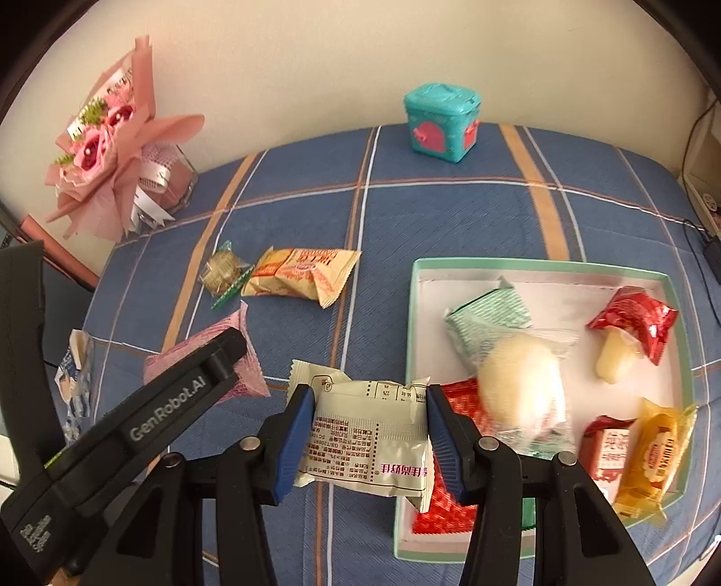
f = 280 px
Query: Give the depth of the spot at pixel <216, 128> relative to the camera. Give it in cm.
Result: Its depth is about 39.2 cm.
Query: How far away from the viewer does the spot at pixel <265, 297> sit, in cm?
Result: It's roughly 27.5 cm from the lens.
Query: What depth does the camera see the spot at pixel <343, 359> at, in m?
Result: The camera is 0.233 m from the spot at pixel <343, 359>.
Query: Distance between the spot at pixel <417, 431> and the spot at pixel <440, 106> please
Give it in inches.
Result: Roughly 12.2 in in a straight line.
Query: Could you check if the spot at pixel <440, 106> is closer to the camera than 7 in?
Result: No
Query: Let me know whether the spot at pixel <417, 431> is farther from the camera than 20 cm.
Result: No
